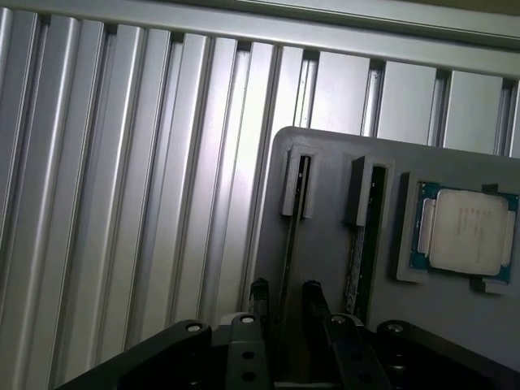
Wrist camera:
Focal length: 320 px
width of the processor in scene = 5.1 cm
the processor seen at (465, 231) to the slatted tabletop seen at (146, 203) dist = 17.3 cm
